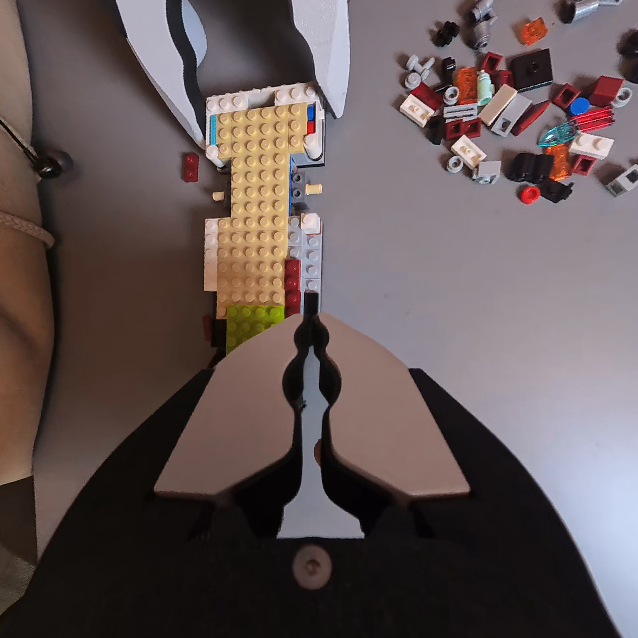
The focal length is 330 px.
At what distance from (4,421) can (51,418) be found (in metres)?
0.026

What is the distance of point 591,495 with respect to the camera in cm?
16.1

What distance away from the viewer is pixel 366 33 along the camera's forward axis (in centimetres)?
19.0

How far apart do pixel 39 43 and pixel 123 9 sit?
0.147m

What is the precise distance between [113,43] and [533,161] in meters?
0.266

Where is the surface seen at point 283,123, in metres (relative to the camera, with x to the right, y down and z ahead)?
(-0.019, -0.101, 0.178)

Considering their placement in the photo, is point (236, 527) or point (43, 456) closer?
point (236, 527)

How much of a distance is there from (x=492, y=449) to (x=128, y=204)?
245 millimetres

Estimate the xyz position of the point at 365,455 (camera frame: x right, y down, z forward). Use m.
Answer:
(0.010, 0.030, 0.069)

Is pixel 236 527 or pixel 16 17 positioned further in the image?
pixel 16 17

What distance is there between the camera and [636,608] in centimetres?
15.5

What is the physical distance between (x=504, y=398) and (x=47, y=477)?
31.0cm

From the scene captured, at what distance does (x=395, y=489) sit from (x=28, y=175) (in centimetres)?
27.4

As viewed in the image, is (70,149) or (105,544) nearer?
(105,544)

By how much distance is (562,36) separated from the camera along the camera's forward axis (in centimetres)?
17.0

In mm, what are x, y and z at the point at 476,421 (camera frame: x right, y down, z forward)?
(38, 25, 78)

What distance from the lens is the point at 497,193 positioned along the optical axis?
17.5cm

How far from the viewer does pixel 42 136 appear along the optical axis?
0.234m

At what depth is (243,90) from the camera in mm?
204

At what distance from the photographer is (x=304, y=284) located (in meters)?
0.181

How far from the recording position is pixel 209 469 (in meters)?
0.065
